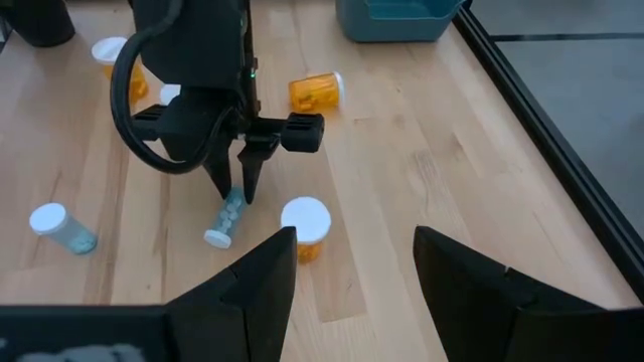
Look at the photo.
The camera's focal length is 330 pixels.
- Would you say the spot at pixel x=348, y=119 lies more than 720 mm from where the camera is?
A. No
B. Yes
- A.
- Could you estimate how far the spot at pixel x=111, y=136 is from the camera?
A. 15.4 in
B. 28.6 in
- A.
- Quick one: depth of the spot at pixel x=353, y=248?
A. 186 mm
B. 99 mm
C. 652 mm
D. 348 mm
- D.
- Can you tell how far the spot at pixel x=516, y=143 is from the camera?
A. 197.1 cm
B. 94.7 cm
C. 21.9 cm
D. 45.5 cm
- D.
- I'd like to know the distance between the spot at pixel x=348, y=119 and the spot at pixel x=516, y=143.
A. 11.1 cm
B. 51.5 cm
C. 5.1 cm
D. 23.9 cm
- D.
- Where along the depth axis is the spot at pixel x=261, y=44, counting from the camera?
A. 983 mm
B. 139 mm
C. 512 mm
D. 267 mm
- C.
